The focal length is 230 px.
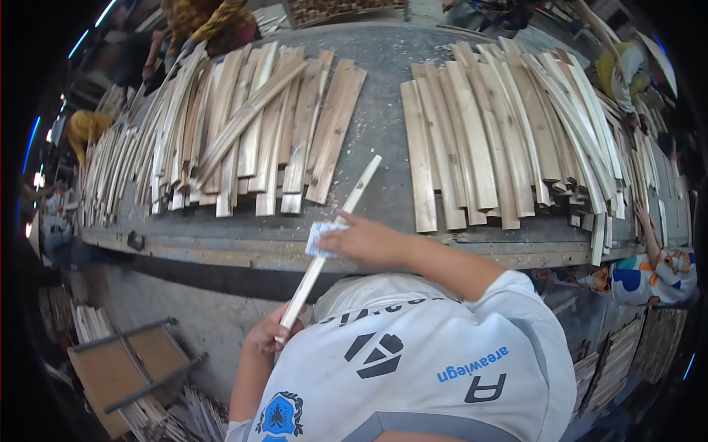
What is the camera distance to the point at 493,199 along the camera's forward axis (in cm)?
46.8

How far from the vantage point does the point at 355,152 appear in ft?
1.90

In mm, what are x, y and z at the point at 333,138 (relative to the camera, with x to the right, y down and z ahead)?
(-85, -247, 549)

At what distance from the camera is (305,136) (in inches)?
20.99

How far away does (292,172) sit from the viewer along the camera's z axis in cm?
52.3

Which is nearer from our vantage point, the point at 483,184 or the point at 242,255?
the point at 483,184

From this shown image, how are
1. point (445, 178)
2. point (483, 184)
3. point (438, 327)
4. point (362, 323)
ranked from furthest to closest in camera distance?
point (445, 178)
point (483, 184)
point (362, 323)
point (438, 327)

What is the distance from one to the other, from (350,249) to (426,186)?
0.28 meters

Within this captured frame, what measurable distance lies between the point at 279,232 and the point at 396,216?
30.5 centimetres

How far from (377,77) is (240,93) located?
0.42 metres

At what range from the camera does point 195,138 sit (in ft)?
1.21

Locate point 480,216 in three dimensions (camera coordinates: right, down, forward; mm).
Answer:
(270, -40, 490)

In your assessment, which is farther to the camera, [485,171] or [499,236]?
[499,236]

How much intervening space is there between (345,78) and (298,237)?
19.27 inches

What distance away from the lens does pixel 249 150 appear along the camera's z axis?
46.2 centimetres

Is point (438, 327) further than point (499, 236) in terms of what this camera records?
No

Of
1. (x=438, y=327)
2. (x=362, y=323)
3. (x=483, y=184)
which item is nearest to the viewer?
(x=438, y=327)

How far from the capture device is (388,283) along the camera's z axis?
1.378 feet

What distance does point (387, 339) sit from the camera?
0.708ft

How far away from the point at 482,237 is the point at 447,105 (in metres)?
0.36

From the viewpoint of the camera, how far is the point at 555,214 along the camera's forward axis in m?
0.52

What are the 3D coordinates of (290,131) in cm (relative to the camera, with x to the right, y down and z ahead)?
(-19.8, -26.5, 52.0)

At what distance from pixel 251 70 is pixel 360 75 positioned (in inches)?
12.98
